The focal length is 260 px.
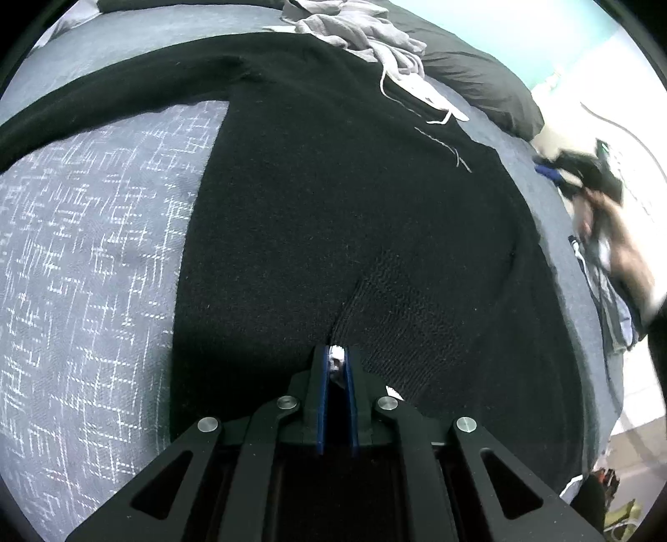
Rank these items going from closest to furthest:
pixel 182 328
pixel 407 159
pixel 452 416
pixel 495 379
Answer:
pixel 182 328 → pixel 452 416 → pixel 495 379 → pixel 407 159

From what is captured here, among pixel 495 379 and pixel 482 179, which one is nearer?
pixel 495 379

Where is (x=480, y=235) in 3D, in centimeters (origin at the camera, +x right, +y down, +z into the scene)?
(13.8, -4.3, 21.1)

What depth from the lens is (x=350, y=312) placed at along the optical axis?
12.6 centimetres

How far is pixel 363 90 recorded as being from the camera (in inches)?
9.43

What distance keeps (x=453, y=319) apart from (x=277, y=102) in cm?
19.4

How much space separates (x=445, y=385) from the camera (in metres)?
0.138

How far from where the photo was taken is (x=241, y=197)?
118 mm

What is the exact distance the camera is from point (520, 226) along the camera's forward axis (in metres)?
0.271

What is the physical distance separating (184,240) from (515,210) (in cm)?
38.1

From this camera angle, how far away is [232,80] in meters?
0.133

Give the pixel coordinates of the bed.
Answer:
[84, 271]

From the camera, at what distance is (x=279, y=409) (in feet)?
0.231

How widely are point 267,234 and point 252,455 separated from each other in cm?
9.6

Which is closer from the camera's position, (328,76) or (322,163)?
(322,163)

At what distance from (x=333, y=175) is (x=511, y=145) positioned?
98.1 cm

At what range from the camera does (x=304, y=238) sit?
0.128 m

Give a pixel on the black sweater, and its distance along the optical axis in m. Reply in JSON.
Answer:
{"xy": [334, 200], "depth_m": 0.146}

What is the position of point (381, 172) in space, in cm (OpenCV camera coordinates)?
(3.6, -8.1, 17.7)
